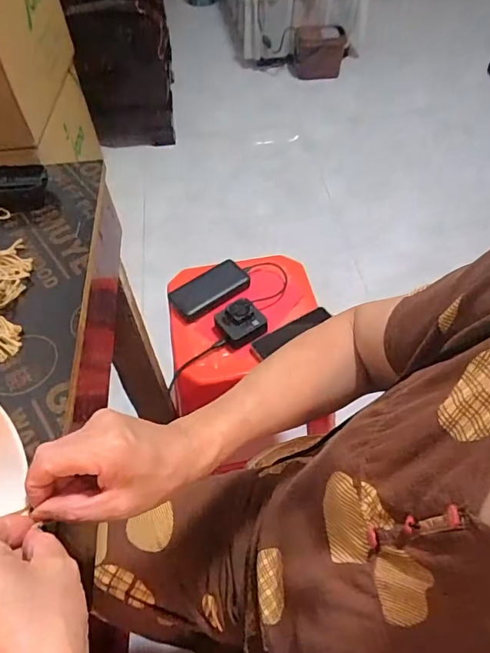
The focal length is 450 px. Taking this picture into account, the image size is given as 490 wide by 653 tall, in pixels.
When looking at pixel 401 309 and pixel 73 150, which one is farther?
pixel 73 150

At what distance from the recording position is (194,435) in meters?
0.361

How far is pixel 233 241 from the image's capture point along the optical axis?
195.3 centimetres

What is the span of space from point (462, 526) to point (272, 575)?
8.57 inches

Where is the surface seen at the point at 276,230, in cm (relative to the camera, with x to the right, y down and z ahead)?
(14.2, -43.5, 201.7)

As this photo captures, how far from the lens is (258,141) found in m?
2.403

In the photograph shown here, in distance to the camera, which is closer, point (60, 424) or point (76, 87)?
point (60, 424)

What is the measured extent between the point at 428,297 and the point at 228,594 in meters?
0.370

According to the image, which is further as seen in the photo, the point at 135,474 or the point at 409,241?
the point at 409,241

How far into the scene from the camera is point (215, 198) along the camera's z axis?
1.869m

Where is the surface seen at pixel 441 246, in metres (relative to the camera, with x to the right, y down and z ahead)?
(0.834, -0.342, 1.913)

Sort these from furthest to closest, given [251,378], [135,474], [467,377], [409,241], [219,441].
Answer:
[409,241], [251,378], [219,441], [135,474], [467,377]

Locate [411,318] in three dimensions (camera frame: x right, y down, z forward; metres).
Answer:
(0.134, -0.006, 0.361)

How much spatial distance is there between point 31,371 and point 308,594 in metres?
0.287

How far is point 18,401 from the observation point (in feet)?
1.226

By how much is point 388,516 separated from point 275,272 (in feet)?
2.272

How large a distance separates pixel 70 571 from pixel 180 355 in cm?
56.7

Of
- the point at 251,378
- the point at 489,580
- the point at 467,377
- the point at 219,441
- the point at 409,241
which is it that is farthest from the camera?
the point at 409,241

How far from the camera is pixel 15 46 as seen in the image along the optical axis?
4.326ft

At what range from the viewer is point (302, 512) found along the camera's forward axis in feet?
1.215

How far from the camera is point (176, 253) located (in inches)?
69.86

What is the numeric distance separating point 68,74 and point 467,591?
1917mm

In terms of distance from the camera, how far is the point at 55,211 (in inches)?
20.78
